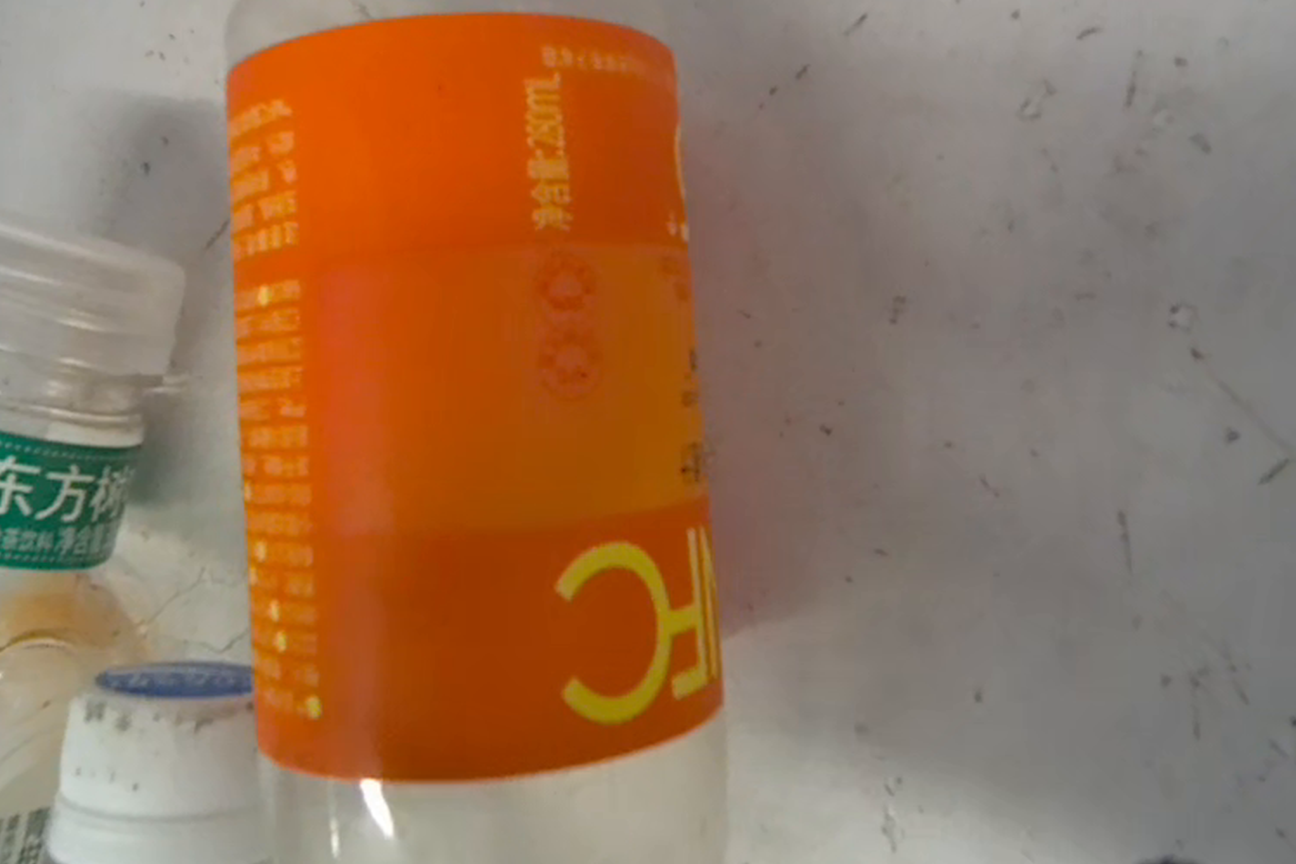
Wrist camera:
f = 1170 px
> To grasp the orange-label bottle @ (456,158), what opening width is needed?
0.053 m
> How far apart, point to point, are the orange-labelled bottle @ (491,677) and the orange-label bottle @ (456,158)?
0.051 m
